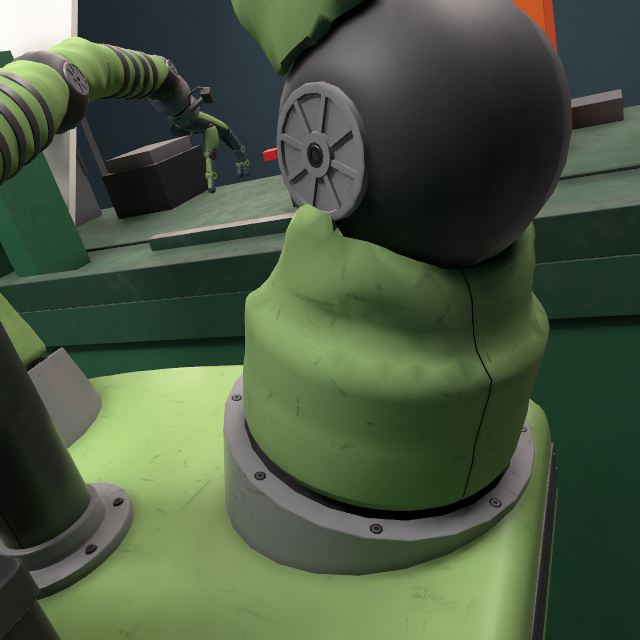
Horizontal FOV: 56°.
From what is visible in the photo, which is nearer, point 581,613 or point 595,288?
point 595,288

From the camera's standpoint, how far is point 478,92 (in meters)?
0.199

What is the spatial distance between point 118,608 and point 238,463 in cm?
9.4

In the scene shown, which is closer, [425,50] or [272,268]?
[425,50]

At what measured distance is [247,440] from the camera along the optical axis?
313 mm

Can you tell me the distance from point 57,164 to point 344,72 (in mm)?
1445

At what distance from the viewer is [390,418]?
0.802ft

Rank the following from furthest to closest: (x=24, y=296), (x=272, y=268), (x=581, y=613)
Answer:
(x=24, y=296), (x=581, y=613), (x=272, y=268)

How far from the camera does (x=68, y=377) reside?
0.496 meters

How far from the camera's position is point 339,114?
0.211 m

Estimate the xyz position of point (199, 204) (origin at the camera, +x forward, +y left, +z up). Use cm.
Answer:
(178.2, 35.8, 34.3)

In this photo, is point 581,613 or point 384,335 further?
point 581,613

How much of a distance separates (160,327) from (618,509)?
78.9 cm

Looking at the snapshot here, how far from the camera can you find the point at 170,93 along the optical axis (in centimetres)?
113.0

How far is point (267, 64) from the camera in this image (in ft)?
18.515

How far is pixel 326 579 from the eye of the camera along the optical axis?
0.282 meters

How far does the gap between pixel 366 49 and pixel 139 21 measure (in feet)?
21.823

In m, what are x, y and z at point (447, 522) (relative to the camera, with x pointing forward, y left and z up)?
(0.276, -0.059, -0.093)

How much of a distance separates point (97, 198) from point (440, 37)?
22.968 ft

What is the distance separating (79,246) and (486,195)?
1.366m

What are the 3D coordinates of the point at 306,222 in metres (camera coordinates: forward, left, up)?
(0.236, 0.005, 0.038)

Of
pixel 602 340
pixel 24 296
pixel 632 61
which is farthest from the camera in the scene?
pixel 632 61

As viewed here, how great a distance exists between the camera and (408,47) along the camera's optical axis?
202 mm
